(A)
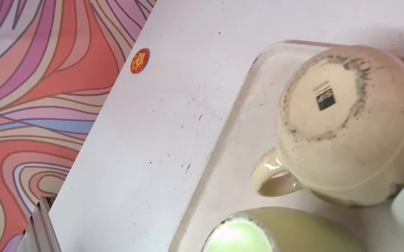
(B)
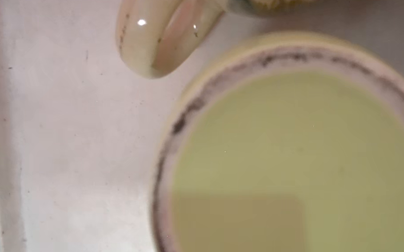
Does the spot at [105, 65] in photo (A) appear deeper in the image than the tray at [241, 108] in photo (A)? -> Yes.
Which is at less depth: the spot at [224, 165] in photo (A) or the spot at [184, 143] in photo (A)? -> spot at [224, 165] in photo (A)
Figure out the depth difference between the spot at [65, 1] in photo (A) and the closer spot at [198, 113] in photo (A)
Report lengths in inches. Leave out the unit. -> 8.3
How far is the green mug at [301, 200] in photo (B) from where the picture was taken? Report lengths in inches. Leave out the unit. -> 2.1
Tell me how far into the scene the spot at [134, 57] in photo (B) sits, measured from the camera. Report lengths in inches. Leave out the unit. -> 4.5
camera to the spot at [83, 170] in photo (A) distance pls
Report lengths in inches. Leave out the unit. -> 23.4
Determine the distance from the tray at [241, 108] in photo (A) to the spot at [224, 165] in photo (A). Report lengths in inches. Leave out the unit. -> 2.5
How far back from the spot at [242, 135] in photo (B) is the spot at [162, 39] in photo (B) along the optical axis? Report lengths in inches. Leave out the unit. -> 2.3
